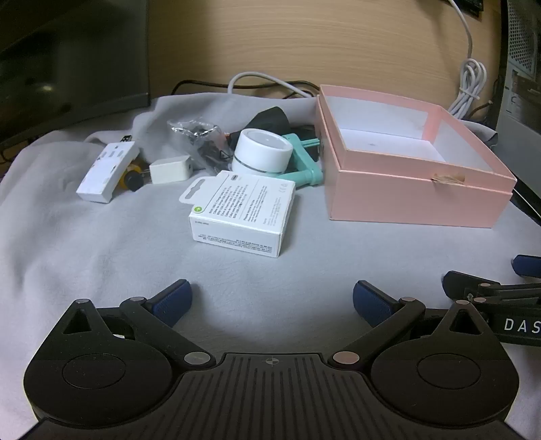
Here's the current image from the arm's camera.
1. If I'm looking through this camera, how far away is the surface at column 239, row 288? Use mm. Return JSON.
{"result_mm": 147}
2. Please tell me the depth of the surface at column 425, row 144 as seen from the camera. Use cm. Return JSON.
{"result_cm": 31.3}
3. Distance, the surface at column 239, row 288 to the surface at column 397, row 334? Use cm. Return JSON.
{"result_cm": 9.8}
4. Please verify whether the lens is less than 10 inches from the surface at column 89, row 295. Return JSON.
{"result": true}
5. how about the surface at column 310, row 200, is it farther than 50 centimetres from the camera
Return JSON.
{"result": false}
